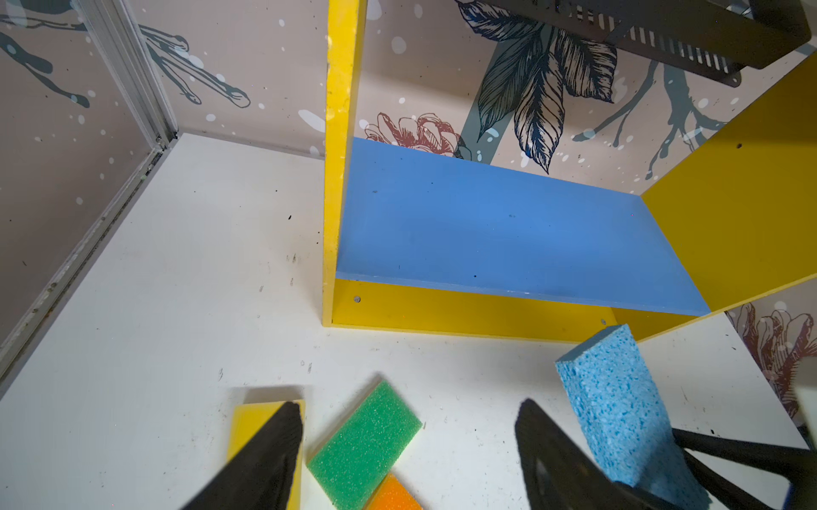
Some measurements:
Along the gripper frame's vertical axis, how far is the yellow block at (x=251, y=415) from where the gripper points? Reply in plain English.
Around 18.9 centimetres down, I think.
Quick one: depth of the light-blue sponge at (x=608, y=383)? Reply in plain English.
Maybe 19.0 centimetres.
Sideways, where's the green-topped sponge at (x=350, y=466) compared to the fingertips? Reply in plain English.
That's 5.7 centimetres left.
tcp to the green-topped sponge at (x=350, y=466) along the approach axis, how far
Reply in plain English.
Approximately 11.3 centimetres.
How far must the arm move sideways so the gripper is aligned with the yellow block at (x=251, y=415)? Reply in plain English.
It comes to 15.8 centimetres left.
Given the wrist camera frame, should the end effector be moved up or down to point directly at the green-topped sponge at (x=350, y=466)? Reply in plain English.
The gripper should go down.
